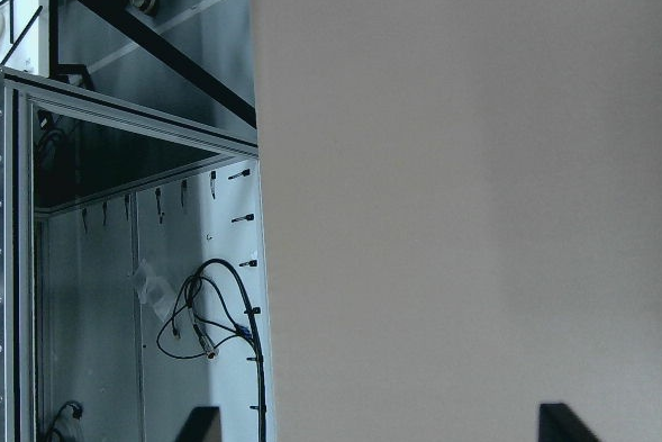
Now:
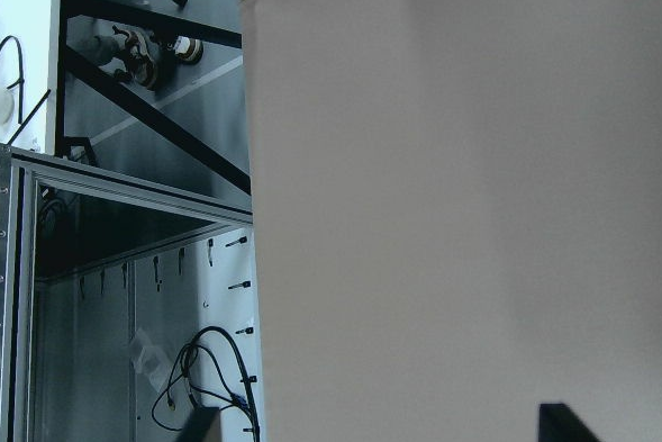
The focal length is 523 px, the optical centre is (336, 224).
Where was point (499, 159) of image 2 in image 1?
[523, 79]
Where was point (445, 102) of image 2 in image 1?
[466, 17]
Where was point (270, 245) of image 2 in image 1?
[275, 172]
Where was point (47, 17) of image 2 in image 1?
out of view
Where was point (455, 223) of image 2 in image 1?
[472, 149]
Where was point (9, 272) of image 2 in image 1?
[7, 198]
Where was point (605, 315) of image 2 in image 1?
[627, 246]
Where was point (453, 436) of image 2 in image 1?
[460, 366]
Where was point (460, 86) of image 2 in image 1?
out of view
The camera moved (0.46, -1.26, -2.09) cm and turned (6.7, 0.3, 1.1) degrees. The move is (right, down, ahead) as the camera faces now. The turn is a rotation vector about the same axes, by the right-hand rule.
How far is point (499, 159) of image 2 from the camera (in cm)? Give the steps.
Same point in image 1: (523, 79)
Lens distortion: small
Corrected for the turn = (523, 79) rotated by (-6.7, -0.3, -1.1) degrees = (513, 140)
Disparity in y = 140 − 159 = -19 px
Pixels from centre = 140 − 224 = -84 px
Depth = (focal length × move down − pixels from centre × move ahead) ÷ disparity = (523 × (-1.26) − (-84) × (-2.09)) ÷ (-19) = (-658.98 − 175.56) ÷ (-19) = -834.54 ÷ (-19) = 43.9 cm
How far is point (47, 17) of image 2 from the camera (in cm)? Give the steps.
Same point in image 1: out of view, so can't triangulate
Depth ≈ 89.8 cm
